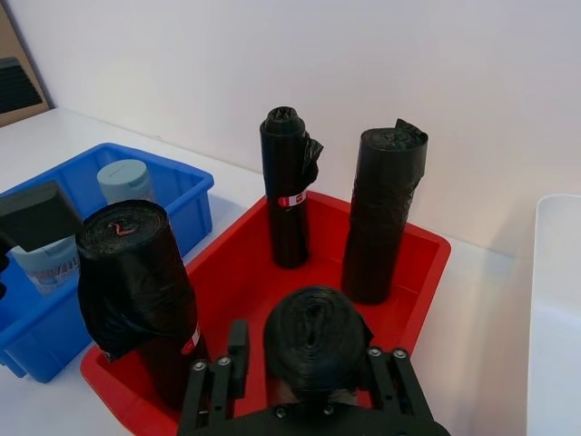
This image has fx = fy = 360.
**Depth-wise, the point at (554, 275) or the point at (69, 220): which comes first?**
the point at (69, 220)

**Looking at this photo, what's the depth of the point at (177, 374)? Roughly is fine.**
23 cm

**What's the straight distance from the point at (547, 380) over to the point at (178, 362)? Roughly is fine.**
28 cm

